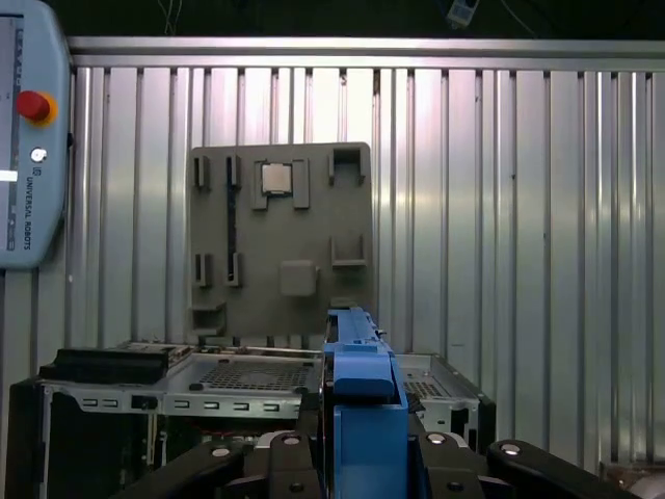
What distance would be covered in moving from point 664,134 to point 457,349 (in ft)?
1.156

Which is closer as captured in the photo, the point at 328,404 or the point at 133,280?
the point at 328,404

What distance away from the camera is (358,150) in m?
0.441

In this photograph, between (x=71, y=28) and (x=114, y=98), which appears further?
(x=71, y=28)

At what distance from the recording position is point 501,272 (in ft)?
1.567

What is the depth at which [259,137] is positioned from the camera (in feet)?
1.587

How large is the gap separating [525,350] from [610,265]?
0.142 metres

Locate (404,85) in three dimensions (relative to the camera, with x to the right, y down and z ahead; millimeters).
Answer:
(88, -198, 484)

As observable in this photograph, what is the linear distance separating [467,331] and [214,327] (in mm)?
284

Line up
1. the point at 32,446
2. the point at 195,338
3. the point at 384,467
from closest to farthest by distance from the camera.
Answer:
1. the point at 384,467
2. the point at 32,446
3. the point at 195,338

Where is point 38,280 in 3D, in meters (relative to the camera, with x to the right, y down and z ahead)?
(-0.343, 0.031, 0.480)

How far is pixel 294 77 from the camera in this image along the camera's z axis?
0.485 meters

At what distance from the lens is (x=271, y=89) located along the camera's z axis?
19.13 inches

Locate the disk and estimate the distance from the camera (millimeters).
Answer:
[363,406], 123 millimeters

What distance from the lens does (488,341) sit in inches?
18.72

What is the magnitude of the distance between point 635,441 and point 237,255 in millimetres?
503

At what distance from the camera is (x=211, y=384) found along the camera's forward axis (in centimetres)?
32.8

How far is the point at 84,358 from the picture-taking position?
13.18 inches
